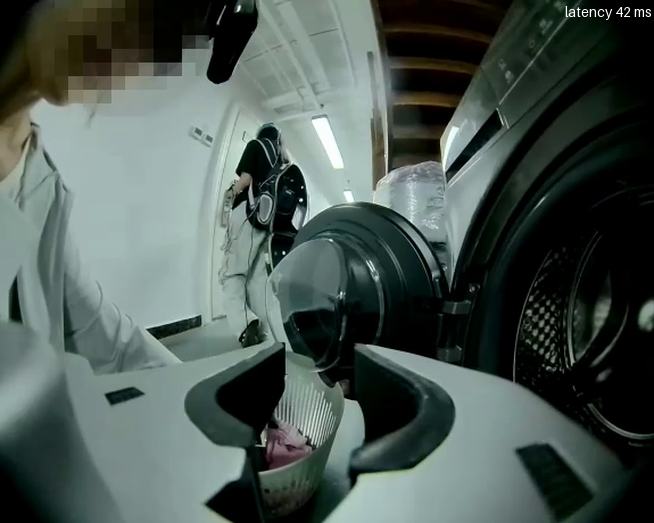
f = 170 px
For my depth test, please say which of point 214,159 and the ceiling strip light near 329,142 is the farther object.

the ceiling strip light near 329,142

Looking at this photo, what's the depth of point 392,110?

~104.2 cm

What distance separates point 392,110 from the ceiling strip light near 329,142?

~126.3 cm

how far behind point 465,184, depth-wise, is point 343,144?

~214.0 cm

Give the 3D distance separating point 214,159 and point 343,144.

~196.7 cm

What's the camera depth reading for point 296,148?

~235.7 cm

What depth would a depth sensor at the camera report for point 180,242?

~98.0 cm

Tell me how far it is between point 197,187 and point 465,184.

~152.8 cm

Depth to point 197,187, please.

~104.8 cm

